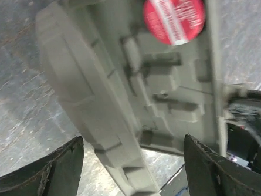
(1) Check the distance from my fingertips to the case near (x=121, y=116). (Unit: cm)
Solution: 4.2 cm
